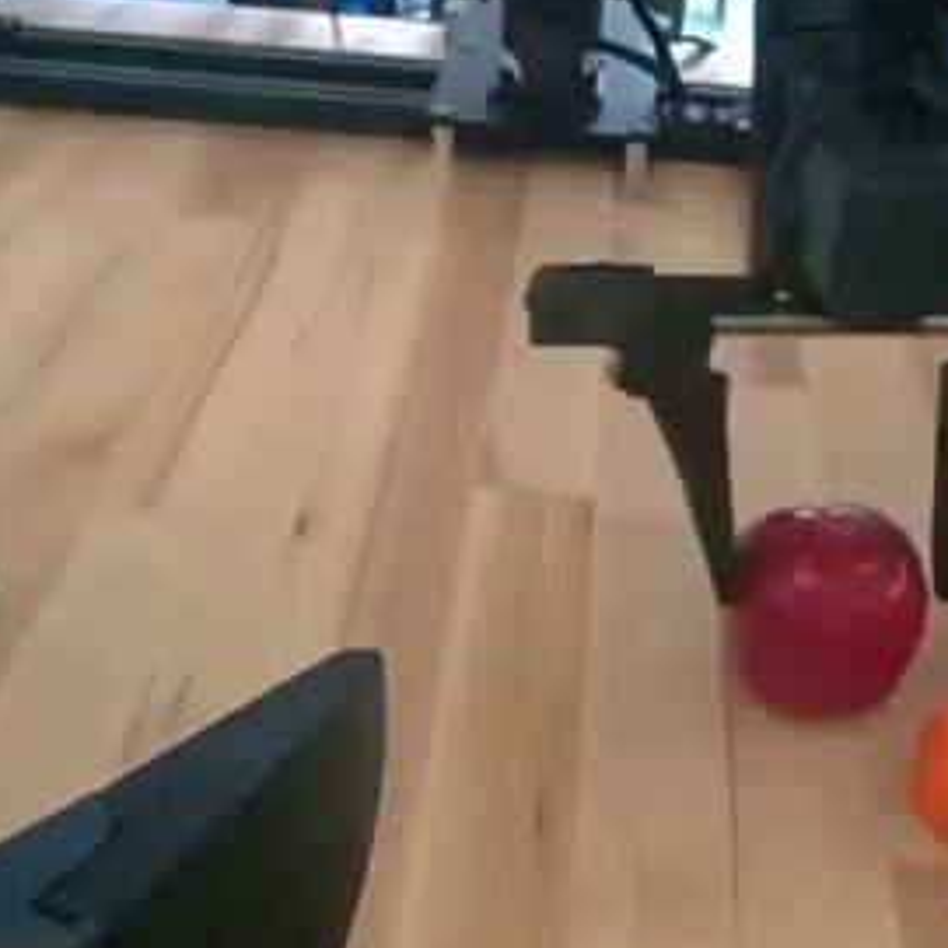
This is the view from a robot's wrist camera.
Q1. Is a leftward sweep from the image centre the one that risks meeting the red apple?
A1. no

Q2. Is the red apple's pixel x-coordinate less than half the image width?
A2. no

